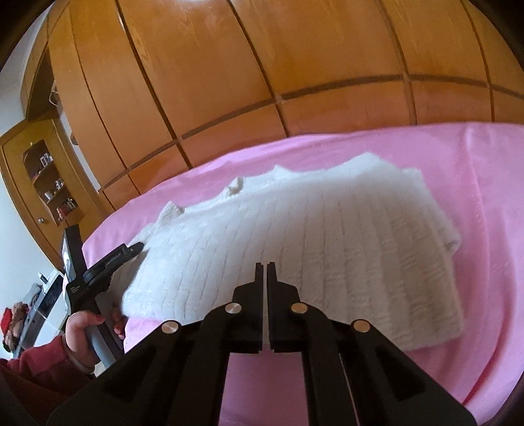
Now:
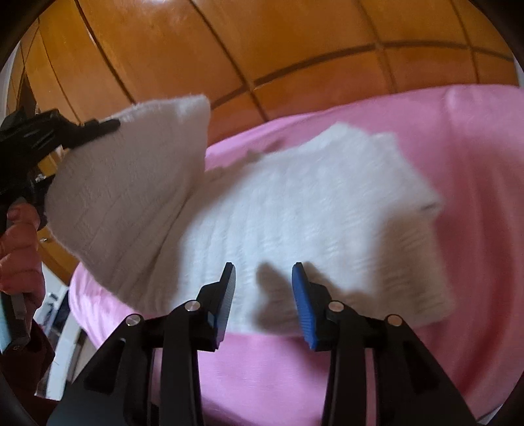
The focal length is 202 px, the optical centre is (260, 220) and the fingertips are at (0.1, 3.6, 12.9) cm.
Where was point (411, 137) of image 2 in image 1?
[432, 173]
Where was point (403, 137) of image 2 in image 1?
[425, 173]
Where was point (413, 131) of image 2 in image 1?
[434, 168]
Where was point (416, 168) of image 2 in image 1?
[439, 206]
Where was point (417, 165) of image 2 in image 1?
[438, 203]
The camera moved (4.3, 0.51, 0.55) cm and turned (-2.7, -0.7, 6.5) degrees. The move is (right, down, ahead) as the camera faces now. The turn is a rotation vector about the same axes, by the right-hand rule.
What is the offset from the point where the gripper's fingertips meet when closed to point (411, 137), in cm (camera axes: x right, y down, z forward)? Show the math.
Match in image 1: (432, 173)
Lens distortion: too large to triangulate
Estimated depth ≈ 18.9 cm
Right of the camera ≈ 19.4 cm
Down from the camera ≈ -10.7 cm
Offset = (right, down, depth) - fingertips = (19.4, -10.7, 18.9) - (0.1, 3.6, 12.9) = (19.3, -14.3, 6.0) cm
Between the fingers? no
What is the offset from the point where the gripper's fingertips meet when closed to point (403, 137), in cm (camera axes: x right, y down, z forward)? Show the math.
Match in image 1: (425, 173)
Lens distortion: too large to triangulate
Estimated depth ≈ 19.7 cm
Right of the camera ≈ 18.6 cm
Down from the camera ≈ -10.8 cm
Offset = (right, down, depth) - fingertips = (18.6, -10.8, 19.7) - (0.1, 3.6, 12.9) = (18.5, -14.4, 6.8) cm
Between the fingers? no
